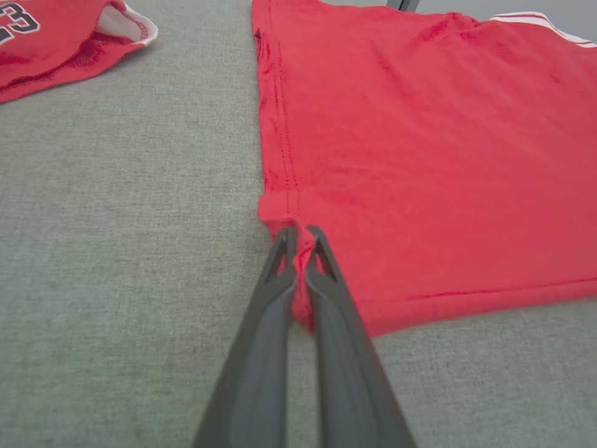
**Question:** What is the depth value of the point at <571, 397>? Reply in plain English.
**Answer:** The z-distance from the camera to the point at <571, 397> is 0.137 m.

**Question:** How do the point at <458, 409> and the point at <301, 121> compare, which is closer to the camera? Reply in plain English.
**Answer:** Of the point at <458, 409> and the point at <301, 121>, the shallower in depth is the point at <458, 409>.

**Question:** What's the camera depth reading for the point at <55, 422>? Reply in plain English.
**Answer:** The range from the camera to the point at <55, 422> is 0.111 m.

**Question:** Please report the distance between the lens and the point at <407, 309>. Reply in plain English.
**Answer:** Measured from the camera, the point at <407, 309> is 0.141 m away.

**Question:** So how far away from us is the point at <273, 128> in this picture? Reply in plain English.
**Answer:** The point at <273, 128> sits 0.184 m from the camera.

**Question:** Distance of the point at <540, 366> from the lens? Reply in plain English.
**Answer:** The point at <540, 366> is at a depth of 0.141 m.

